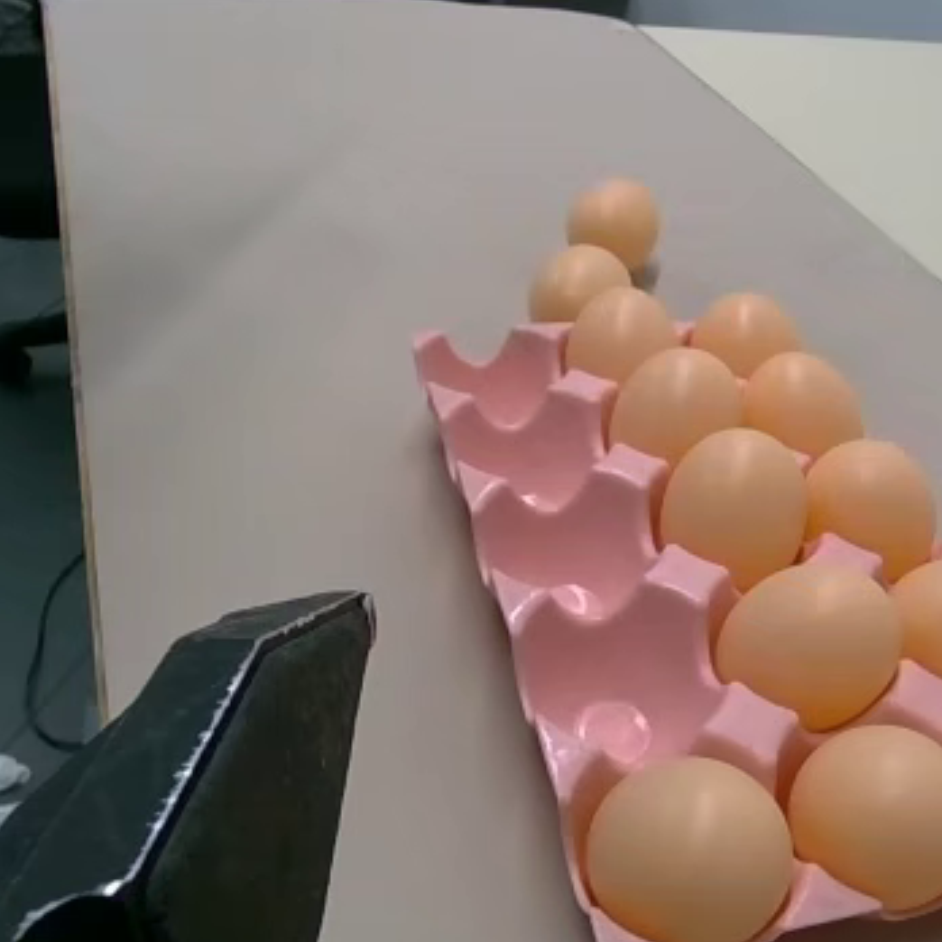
**Which way should a virtual pan shift the view, left or right, so that the tan egg at pixel <688, 859> drifts toward the centre? Return JSON.**
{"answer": "right"}

**I want a half-size crop that excludes the tan egg at pixel <688, 859>. Which half do I discard, right or left? Return JSON.**
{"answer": "right"}

